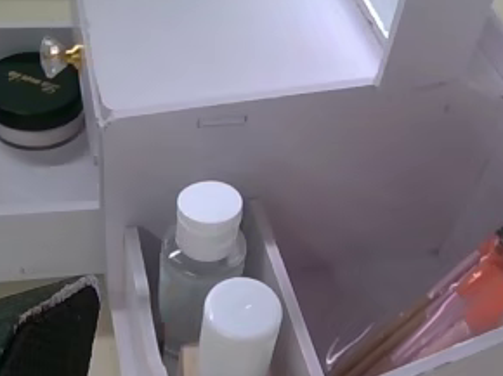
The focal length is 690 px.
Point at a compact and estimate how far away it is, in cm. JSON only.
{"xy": [35, 110], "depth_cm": 37.1}
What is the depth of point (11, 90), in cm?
37.6
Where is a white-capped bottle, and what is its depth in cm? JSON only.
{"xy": [205, 246], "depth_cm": 26.2}
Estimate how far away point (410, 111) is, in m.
0.316
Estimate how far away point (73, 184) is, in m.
0.394
